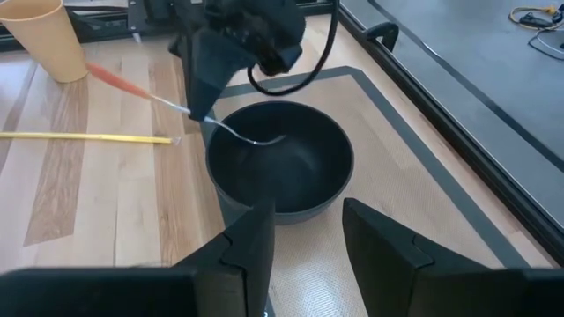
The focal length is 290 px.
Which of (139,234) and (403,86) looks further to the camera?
(403,86)

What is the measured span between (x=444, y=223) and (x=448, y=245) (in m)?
0.027

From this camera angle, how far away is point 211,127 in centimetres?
40.9

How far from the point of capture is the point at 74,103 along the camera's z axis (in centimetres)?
42.8

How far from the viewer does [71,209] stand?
0.321m

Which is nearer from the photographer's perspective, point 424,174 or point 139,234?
point 139,234

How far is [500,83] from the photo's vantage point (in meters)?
2.110

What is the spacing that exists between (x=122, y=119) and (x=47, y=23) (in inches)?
6.27

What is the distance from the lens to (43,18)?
38.4 cm

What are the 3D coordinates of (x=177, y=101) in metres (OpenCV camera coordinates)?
(-0.161, -0.091, 0.439)

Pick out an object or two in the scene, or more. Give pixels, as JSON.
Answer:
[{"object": "fork", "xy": [126, 84]}]

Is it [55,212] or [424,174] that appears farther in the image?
[424,174]

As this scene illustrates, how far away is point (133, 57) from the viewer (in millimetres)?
506

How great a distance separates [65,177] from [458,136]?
1.692 feet

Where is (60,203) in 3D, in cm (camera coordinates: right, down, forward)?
(-25.5, 5.0, 32.5)

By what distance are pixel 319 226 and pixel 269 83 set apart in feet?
0.858

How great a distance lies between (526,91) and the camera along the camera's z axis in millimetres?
2061

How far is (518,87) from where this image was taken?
2.088 m
